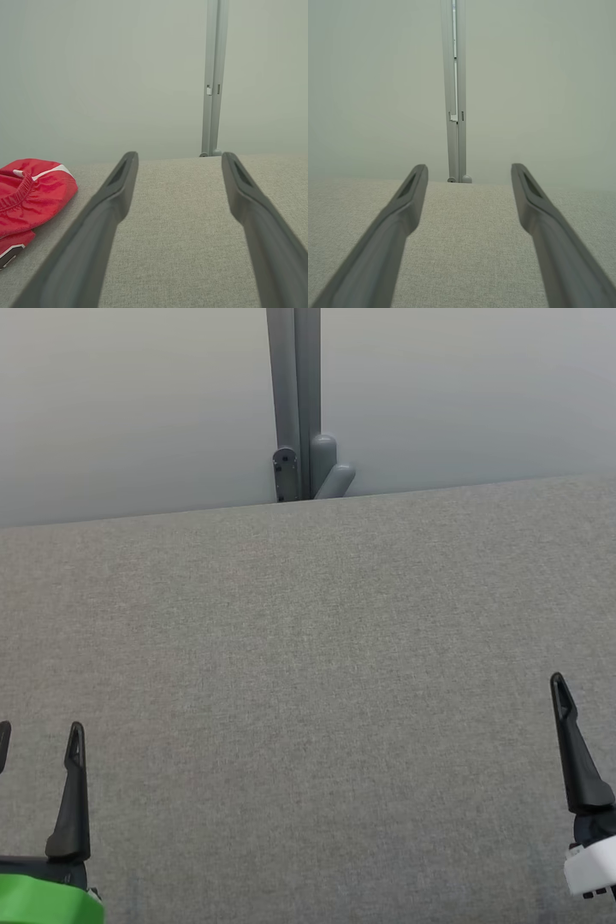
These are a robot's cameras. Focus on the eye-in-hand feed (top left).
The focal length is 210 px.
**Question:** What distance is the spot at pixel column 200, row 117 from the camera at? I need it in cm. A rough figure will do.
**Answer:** That's 77 cm.

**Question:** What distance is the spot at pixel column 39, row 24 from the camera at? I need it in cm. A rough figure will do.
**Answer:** That's 63 cm.

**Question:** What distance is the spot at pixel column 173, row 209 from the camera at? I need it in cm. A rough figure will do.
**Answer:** That's 33 cm.

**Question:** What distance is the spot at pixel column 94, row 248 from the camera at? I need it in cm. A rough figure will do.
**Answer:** That's 7 cm.

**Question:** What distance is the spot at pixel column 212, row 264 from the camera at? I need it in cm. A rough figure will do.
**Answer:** That's 24 cm.

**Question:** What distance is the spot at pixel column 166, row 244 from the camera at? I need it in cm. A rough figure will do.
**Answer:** That's 27 cm.

